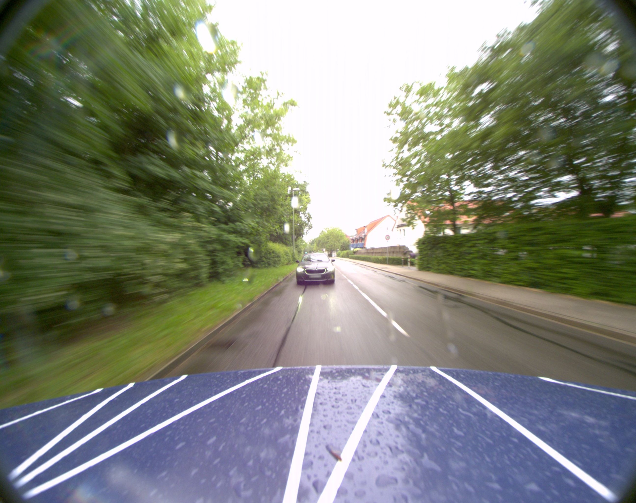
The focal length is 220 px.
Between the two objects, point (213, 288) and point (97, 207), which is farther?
point (213, 288)

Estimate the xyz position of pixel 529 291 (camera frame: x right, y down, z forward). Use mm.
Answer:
(7302, 1316, 7755)

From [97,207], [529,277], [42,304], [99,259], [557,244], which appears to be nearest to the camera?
[42,304]

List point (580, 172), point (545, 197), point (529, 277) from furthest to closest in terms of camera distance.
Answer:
1. point (545, 197)
2. point (580, 172)
3. point (529, 277)

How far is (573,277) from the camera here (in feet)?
20.7

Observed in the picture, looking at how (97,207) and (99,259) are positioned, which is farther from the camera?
(97,207)

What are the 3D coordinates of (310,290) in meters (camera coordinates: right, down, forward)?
(-0.38, 1.60, 9.79)

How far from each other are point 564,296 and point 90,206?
37.3 feet

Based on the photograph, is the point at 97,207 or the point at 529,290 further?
the point at 529,290

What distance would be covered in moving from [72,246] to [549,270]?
440 inches

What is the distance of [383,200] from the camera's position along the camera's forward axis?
18289 mm

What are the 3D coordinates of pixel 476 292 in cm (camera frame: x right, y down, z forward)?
(585, 142, 832)

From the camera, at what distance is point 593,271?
5.88 metres

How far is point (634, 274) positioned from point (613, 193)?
3.70 meters

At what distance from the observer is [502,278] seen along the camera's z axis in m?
9.05

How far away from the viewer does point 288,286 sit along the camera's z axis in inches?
432

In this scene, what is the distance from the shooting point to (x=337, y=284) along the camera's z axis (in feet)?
36.9

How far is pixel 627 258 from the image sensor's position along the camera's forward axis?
5.30m

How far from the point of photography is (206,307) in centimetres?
542

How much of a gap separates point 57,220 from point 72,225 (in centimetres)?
17

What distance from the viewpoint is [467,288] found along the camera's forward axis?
9.14 m

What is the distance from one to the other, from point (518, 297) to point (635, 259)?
2.72 meters

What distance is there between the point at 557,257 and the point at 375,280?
719 centimetres
